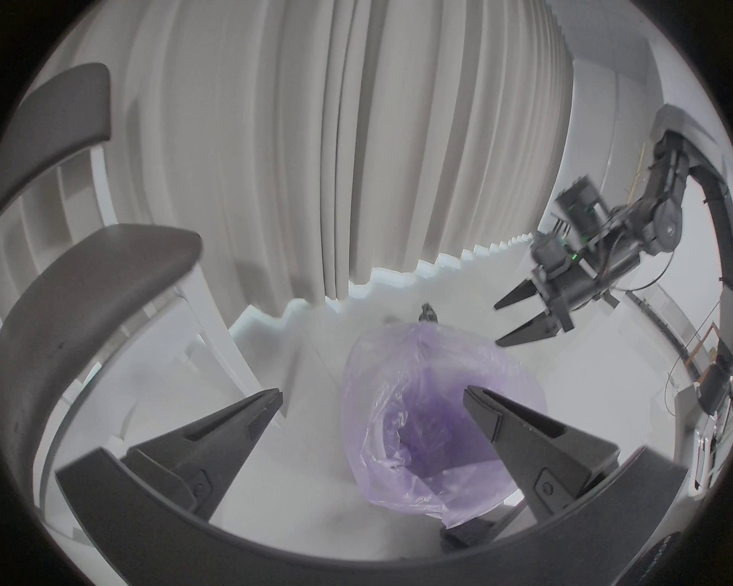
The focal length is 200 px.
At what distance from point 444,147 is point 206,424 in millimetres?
851

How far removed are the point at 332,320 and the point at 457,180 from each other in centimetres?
76.4

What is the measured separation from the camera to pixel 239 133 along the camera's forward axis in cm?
29.6

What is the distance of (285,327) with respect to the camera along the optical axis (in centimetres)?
62.5

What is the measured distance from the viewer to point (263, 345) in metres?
0.557

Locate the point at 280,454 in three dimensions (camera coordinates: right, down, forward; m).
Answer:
(-0.187, 0.347, 0.335)

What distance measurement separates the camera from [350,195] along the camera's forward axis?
52.8 centimetres

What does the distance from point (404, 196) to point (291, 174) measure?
0.434 m

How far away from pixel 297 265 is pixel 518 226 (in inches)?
76.95

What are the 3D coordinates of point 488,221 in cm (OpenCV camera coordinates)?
(81.2, -48.7, 115.7)

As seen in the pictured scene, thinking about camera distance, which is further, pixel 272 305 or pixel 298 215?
pixel 272 305

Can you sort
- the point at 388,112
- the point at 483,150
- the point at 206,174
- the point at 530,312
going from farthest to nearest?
the point at 530,312 > the point at 483,150 > the point at 388,112 > the point at 206,174

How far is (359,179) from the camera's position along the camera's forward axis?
0.558 metres

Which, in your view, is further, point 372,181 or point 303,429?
point 372,181

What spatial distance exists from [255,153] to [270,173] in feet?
0.282

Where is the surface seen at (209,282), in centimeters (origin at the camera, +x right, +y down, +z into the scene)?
(-42.8, -3.3, 45.2)

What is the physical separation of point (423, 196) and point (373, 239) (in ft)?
0.840

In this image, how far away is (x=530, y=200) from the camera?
140.6 cm

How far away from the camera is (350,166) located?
46.8 cm

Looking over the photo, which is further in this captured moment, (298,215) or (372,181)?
(372,181)

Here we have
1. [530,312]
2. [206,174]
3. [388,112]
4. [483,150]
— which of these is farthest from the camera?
[530,312]

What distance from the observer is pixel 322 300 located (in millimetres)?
679

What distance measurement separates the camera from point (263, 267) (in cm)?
50.0
